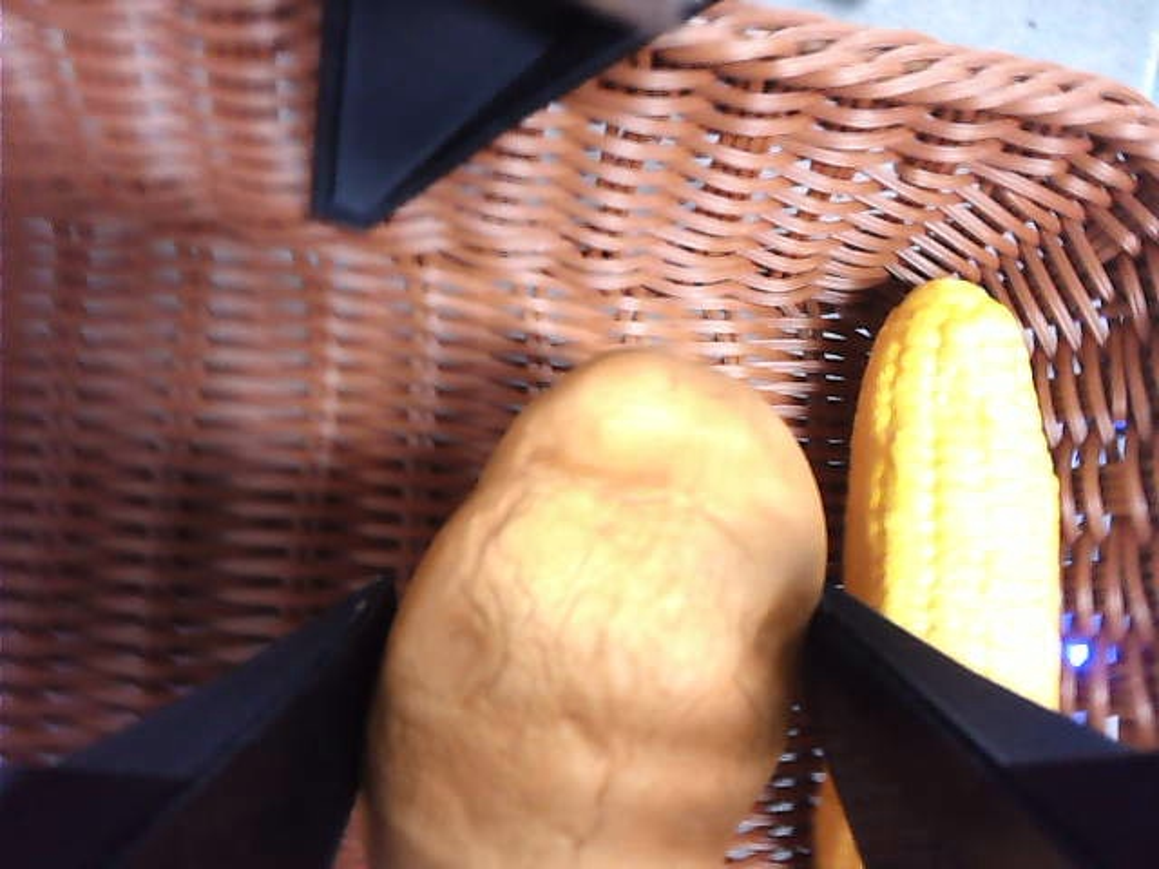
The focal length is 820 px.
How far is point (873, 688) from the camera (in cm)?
10.2
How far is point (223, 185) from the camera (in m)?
0.185
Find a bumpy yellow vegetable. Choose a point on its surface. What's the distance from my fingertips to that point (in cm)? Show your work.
Where the fingertips would meet: pixel (592, 602), depth ≈ 13.3 cm
Bumpy yellow vegetable: pixel (953, 489), depth ≈ 17.7 cm
Forward = object depth - fingertip depth = 17.7 - 13.3 = 4.4 cm
Right of the fingertips ≈ 7.7 cm
Down from the fingertips ≈ -1.5 cm
Straight-line distance = sqrt(forward^2 + right^2 + down^2) = sqrt(4.4^2 + 7.7^2 + (-1.5)^2) = 9.0 cm
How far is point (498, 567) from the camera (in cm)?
10.1
